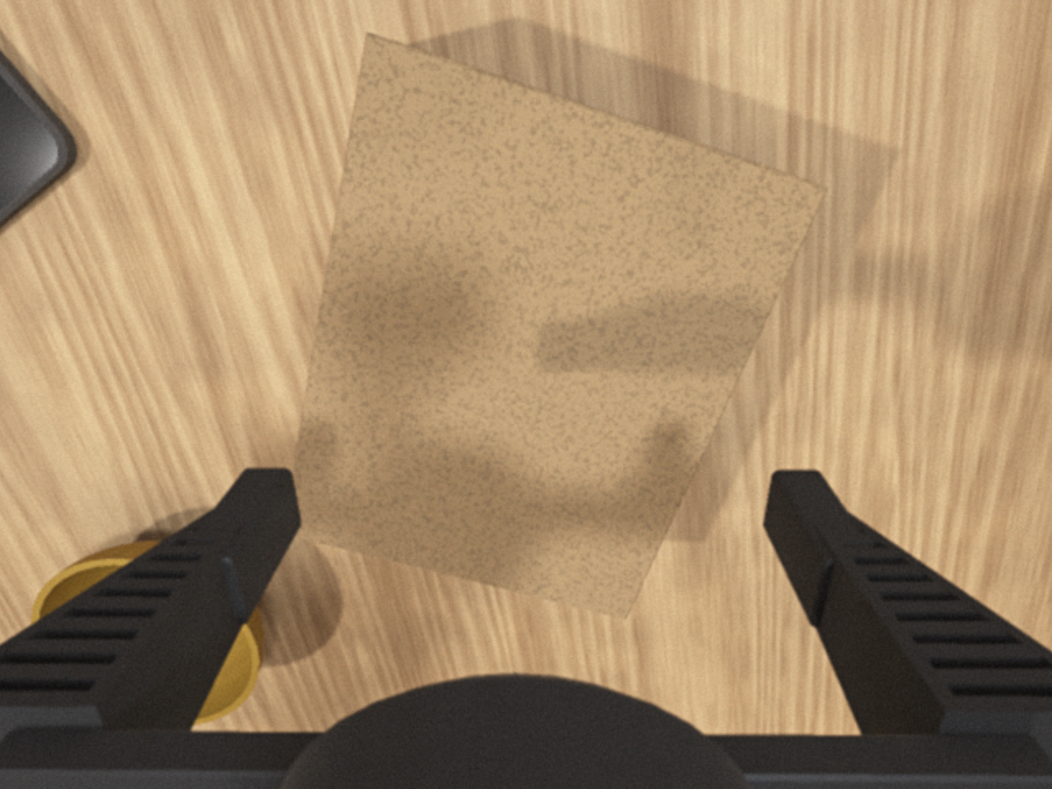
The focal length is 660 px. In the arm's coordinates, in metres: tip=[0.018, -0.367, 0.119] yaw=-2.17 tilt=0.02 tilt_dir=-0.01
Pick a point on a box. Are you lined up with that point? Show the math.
Box: at (528, 329)
Spot straight below the gripper: (539, 365)
Error right in the image ≈ -0.003 m
Error up in the image ≈ 0.012 m
Image right, in the arm's axes = (cos(yaw), sin(yaw)) = (cos(-2.17), sin(-2.17)) = (-0.564, -0.826)
Image up, in the arm's axes = (-sin(yaw), cos(yaw)) = (0.826, -0.564)
Move = error right · image right + error up · image up = -0.003 · (-0.564, -0.826) + 0.012 · (0.826, -0.564) = (0.012, -0.004) m
New position = tip + move = (0.018, -0.367) + (0.012, -0.004) = (0.030, -0.371) m
Length of the move = √(0.012² + (-0.004)²) = 0.013 m
Lined up (within 0.02 m)? 0.013 < 0.02, so yes
